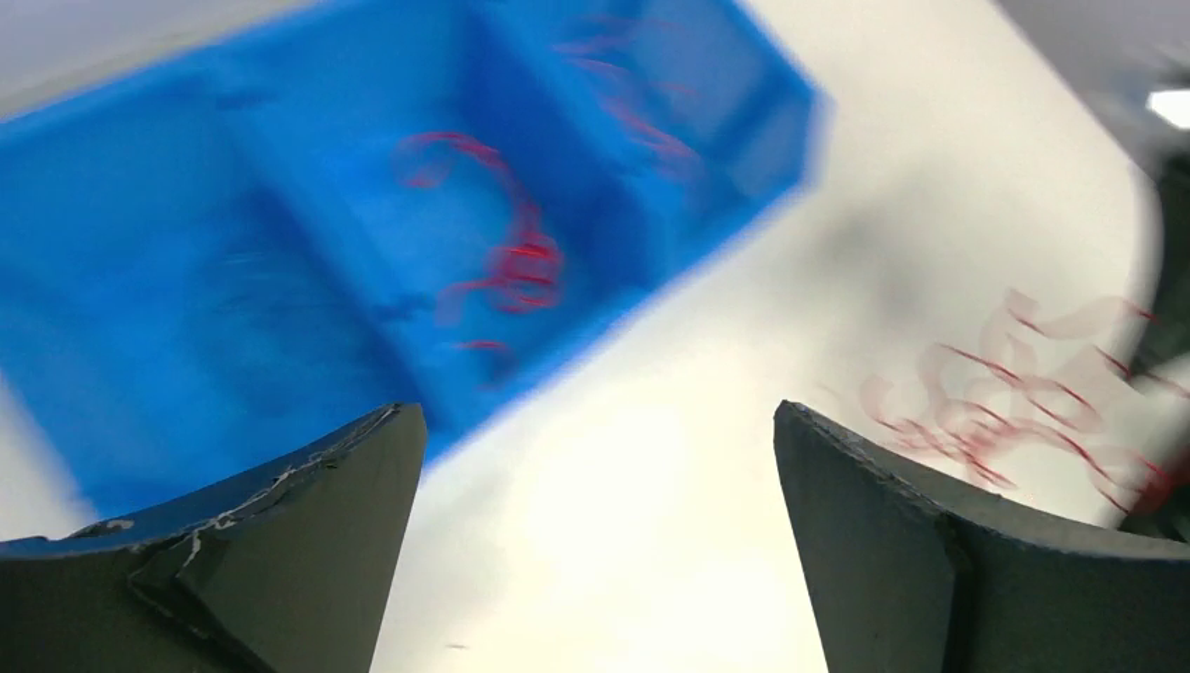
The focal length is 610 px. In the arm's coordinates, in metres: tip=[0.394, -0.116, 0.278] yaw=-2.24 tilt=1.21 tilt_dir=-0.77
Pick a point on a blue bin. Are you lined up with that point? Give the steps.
Blue bin: at (233, 260)
Going straight down, the gripper lands at: (499, 495)
Offset right in the picture ≈ -0.175 m
Offset up in the picture ≈ 0.139 m
Picture right, in the arm's axes = (cos(yaw), sin(yaw)) = (cos(-2.24), sin(-2.24)) = (-0.620, -0.784)
Picture up, in the arm's axes = (-sin(yaw), cos(yaw)) = (0.784, -0.620)
Move = offset right × picture right + offset up × picture up = -0.175 × (-0.620, -0.784) + 0.139 × (0.784, -0.620) = (0.217, 0.051) m
Target = tip + move = (0.394, -0.116) + (0.217, 0.051) = (0.611, -0.065) m
Length of the move = √(0.217² + 0.051²) = 0.223 m
Lined up (within 0.02 m)? 0.223 ≥ 0.02, so no
